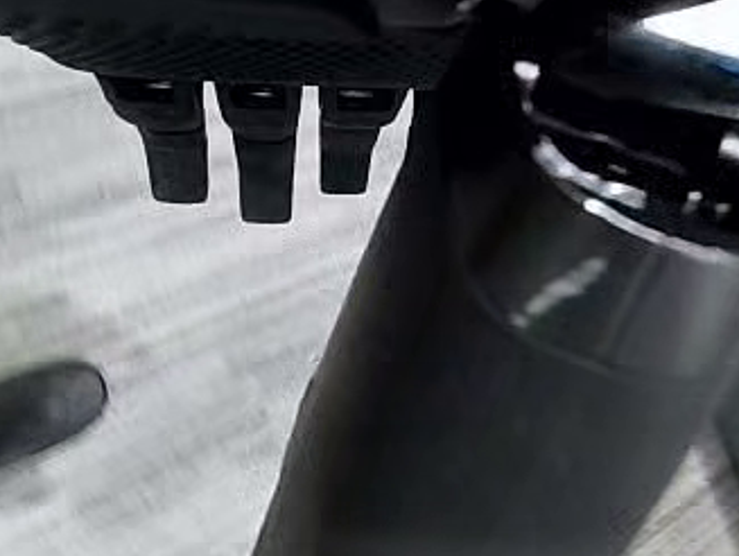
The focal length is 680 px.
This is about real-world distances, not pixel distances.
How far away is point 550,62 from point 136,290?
59.4 cm

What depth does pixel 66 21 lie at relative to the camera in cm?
6.9

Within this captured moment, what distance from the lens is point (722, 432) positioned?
0.861 metres

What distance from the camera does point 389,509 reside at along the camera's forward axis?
87 mm

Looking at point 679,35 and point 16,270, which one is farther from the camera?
point 16,270

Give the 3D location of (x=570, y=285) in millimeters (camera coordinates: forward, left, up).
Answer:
(65, -19, -1)

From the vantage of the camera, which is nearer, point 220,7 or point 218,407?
point 220,7

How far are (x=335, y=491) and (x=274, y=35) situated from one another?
0.058 meters

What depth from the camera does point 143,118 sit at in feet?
0.391

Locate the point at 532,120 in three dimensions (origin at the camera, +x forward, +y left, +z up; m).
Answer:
(0.066, -0.016, 0.015)

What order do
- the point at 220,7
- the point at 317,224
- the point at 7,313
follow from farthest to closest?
the point at 317,224 → the point at 7,313 → the point at 220,7

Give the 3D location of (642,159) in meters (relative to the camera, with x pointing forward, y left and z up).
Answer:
(0.067, -0.027, 0.012)

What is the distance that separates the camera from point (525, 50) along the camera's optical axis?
0.227ft

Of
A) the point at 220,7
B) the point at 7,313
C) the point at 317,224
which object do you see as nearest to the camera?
the point at 220,7

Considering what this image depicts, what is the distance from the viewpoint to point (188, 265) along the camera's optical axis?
634 mm

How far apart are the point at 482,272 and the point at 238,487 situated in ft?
2.025

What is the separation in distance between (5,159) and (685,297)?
2.071 feet

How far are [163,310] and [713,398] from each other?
0.596 meters

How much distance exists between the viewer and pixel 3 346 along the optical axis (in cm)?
57.3

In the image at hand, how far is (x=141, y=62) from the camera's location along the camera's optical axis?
0.081m

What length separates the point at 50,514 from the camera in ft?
1.915

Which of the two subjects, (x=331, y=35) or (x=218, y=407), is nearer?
(x=331, y=35)
